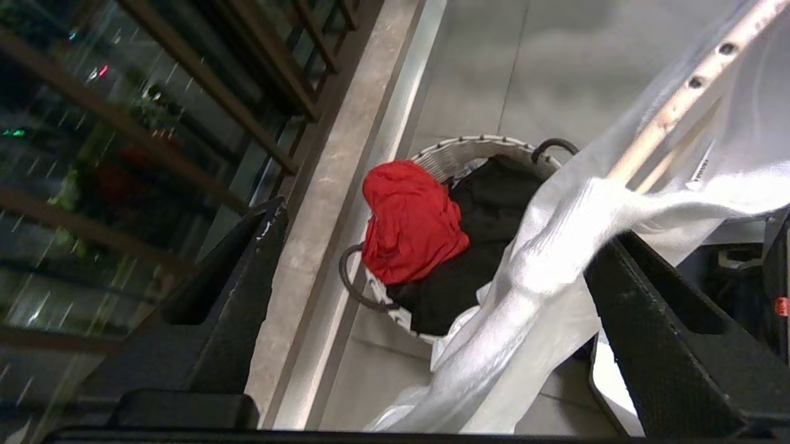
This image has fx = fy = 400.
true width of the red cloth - 0.167 m
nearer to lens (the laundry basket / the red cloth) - the red cloth
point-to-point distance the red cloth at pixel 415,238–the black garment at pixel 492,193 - 0.157 m
